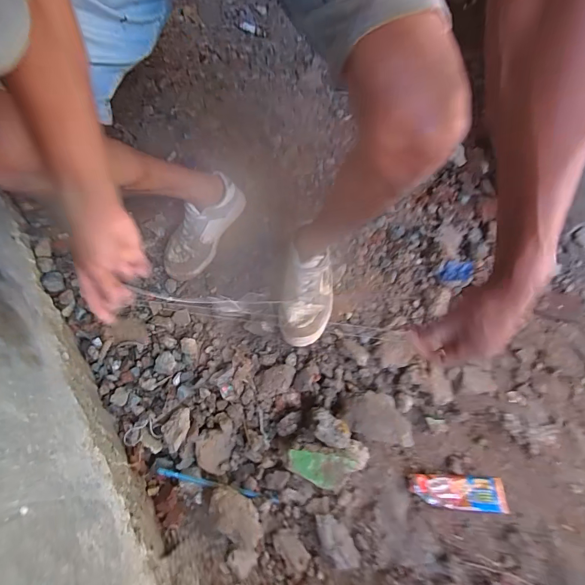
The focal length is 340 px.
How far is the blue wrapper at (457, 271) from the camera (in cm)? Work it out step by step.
Endpoints: (437, 272), (473, 272)
Actual span ~ 7.6 cm
Span in pixels = 473 - 437 = 36 px
Depth = focal length * actual span / span in pixels = 340 * 7.6 / 36 = 71.8 cm
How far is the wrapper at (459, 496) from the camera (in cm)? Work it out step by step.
Endpoints: (410, 490), (505, 496)
Actual span ~ 16.5 cm
Span in pixels = sqrt((505 - 410)**2 + (496 - 490)**2) = 95 px
Depth = focal length * actual span / span in pixels = 340 * 16.5 / 95 = 59.1 cm
